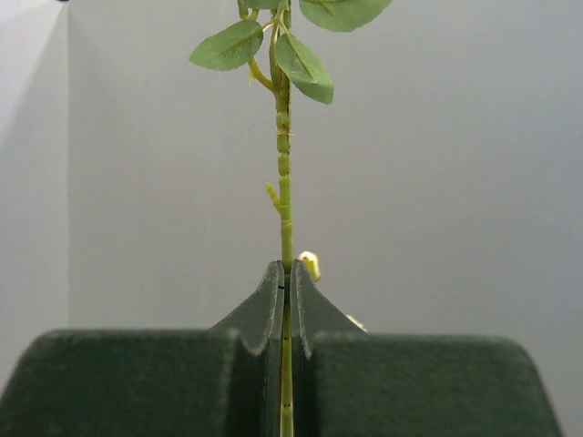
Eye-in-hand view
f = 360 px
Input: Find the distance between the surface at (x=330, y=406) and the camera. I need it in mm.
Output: 32 millimetres.
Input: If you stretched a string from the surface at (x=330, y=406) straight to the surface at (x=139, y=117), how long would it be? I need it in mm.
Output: 849 millimetres.
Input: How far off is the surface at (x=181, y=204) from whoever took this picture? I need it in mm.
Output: 768 millimetres.
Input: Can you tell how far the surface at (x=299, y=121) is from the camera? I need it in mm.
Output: 656 millimetres.
